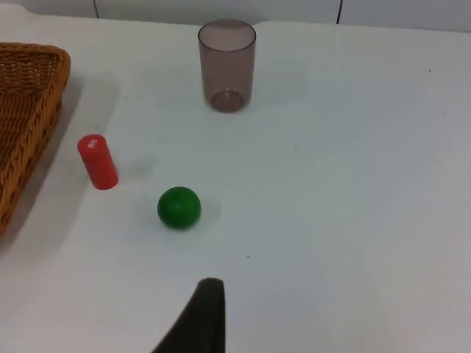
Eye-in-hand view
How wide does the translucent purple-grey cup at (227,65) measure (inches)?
I'd say 2.5 in.

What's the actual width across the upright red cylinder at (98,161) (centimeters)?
Just about 2.9 cm.

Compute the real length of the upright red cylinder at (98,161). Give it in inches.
Looks like 2.6 in.

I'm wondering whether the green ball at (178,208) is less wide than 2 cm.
No.

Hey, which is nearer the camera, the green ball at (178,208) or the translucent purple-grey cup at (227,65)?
Looks like the green ball.

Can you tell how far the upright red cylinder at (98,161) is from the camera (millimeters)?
Estimated at 464 mm.

